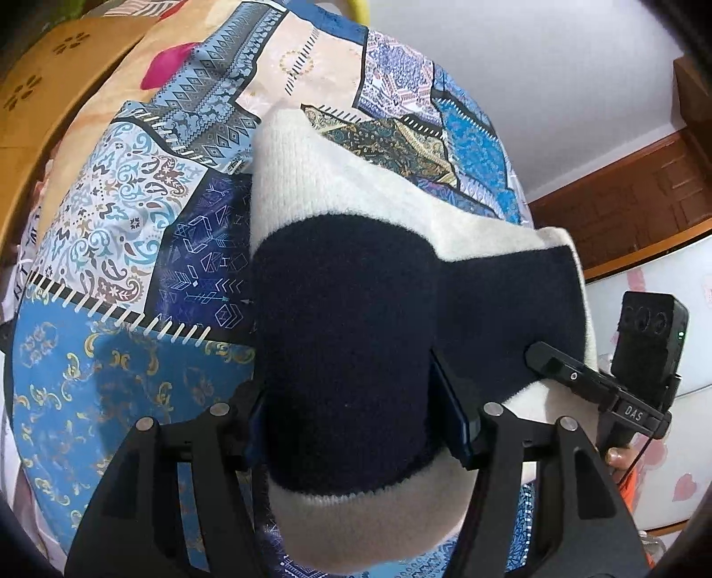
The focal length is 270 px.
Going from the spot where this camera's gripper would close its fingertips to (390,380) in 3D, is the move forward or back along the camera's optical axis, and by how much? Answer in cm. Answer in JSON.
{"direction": "back", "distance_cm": 4.3}

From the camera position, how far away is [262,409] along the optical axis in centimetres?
8.0

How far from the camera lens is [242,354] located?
0.141 m

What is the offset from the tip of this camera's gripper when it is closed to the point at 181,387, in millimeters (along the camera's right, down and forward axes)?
(-103, 24, 0)

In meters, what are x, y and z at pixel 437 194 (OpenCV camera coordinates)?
(0.097, -0.111, 0.303)

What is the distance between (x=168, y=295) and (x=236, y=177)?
0.110 metres

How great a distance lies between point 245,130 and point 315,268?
9.73 inches

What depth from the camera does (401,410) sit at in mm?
85

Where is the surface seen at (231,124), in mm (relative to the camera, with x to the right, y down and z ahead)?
(-134, -174, 232)

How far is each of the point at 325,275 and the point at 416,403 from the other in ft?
0.183

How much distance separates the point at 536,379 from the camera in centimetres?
14.1

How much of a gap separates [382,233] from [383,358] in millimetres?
52

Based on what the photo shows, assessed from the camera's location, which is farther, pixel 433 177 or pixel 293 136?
pixel 433 177

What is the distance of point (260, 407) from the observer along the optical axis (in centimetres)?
8.0

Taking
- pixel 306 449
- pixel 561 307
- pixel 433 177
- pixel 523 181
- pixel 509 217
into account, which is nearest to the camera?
pixel 306 449

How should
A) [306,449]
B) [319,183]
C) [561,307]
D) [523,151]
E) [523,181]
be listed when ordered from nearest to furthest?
[306,449] < [319,183] < [561,307] < [523,151] < [523,181]

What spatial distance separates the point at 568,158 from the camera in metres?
1.507

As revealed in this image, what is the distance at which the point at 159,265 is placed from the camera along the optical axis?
0.145m

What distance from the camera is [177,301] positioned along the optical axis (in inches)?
5.83

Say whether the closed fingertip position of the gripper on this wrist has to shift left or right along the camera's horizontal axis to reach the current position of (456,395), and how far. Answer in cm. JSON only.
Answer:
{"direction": "right", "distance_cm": 3.3}

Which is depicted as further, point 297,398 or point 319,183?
point 319,183

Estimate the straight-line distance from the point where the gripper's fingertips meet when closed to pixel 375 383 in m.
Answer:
0.046

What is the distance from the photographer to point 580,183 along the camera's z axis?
156.8 centimetres

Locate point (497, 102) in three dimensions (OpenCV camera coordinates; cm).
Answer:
(83.5, -110.0, 118.4)

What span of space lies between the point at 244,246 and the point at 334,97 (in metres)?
0.308

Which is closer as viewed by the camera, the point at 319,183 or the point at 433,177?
the point at 319,183

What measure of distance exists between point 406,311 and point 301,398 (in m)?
0.050
